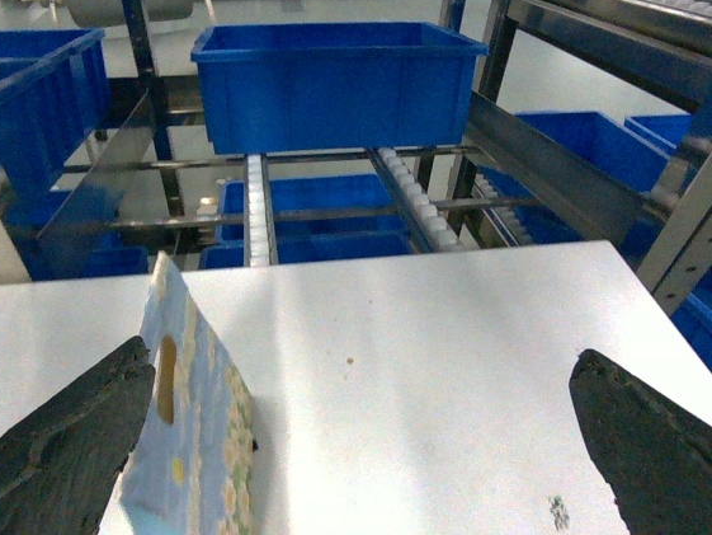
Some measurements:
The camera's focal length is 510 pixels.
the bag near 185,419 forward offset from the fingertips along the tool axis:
8.4 cm.
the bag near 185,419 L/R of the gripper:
Left.
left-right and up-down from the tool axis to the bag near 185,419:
Left: 7.1 cm / down: 11.8 cm.
